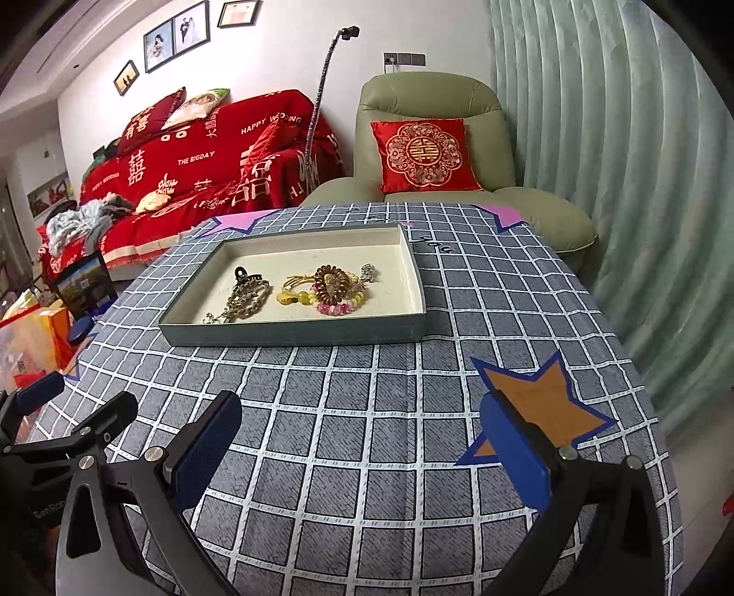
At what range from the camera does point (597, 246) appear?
0.66m

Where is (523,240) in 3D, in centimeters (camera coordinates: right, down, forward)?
(29.0, -13.0, 42.6)

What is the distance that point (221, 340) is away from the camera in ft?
0.88

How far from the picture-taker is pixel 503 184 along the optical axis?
1.08 m

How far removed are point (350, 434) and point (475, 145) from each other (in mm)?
1280

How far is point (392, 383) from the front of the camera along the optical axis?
0.23 meters

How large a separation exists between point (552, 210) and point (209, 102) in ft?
6.45

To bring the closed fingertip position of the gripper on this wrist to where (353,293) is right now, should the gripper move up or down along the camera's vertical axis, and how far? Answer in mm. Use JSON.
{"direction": "up", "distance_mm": 59}

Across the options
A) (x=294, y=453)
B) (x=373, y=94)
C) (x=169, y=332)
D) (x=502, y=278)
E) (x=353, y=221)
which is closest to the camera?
(x=294, y=453)

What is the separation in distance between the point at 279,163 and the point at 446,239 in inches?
29.96

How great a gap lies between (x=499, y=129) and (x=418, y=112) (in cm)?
40.0

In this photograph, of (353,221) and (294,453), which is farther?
(353,221)

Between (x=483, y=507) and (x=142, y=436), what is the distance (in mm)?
292

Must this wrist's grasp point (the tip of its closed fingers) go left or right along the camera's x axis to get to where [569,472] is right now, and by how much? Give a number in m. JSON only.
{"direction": "right", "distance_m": 0.055}

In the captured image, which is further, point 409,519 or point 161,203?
point 161,203

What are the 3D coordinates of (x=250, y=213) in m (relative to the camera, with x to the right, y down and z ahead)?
(-0.262, -0.241, 0.617)

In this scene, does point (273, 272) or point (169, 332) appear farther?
point (273, 272)

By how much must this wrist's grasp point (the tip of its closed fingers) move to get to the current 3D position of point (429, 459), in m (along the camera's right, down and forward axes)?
(0.048, 0.067, 0.047)

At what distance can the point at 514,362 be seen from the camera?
23.5 cm

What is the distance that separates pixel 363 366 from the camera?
0.809ft

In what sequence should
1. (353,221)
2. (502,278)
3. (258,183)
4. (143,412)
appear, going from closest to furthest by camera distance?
(143,412), (502,278), (353,221), (258,183)

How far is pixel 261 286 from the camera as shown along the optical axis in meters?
0.35

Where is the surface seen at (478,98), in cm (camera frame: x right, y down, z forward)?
(58.1, -104.9, 99.0)

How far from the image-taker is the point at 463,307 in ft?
0.99

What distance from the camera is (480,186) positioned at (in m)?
0.99

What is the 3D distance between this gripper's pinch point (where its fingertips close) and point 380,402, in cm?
9.5

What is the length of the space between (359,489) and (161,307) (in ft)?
1.21
